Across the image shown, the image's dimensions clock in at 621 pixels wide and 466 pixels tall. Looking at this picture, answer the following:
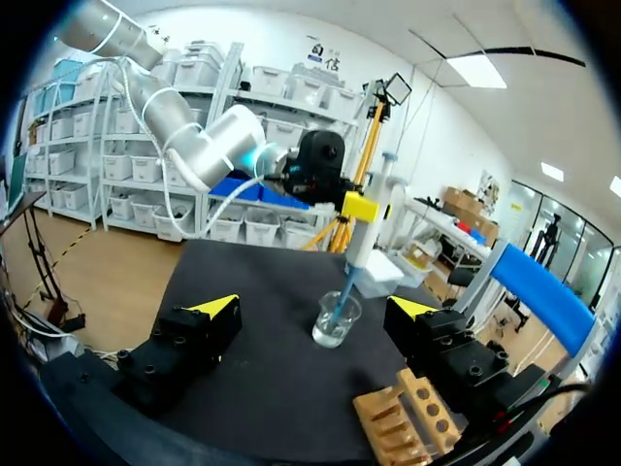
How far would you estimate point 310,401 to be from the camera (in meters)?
0.207

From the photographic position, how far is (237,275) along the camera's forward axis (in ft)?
1.378

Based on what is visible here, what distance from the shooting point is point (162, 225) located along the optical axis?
1348 mm

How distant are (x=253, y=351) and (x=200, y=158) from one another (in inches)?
12.80

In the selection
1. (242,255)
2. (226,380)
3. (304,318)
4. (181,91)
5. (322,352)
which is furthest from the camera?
(181,91)

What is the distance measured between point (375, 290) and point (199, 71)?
1.805 m

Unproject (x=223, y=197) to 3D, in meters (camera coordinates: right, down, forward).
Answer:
(-0.728, -0.236, 1.517)

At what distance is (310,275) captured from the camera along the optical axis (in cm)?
49.8

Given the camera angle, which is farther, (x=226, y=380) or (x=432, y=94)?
(x=432, y=94)

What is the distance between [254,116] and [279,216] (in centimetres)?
180.8

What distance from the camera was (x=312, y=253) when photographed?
1.974ft

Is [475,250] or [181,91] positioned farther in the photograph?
[475,250]

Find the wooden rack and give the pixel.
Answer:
(400, 420)

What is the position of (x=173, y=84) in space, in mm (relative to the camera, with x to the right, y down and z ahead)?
(-1165, -1170, 1069)

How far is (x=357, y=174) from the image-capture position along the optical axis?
1.586 m

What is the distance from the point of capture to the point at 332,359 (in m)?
0.287

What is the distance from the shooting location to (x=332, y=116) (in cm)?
148.6

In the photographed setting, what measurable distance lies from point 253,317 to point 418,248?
223.0 cm
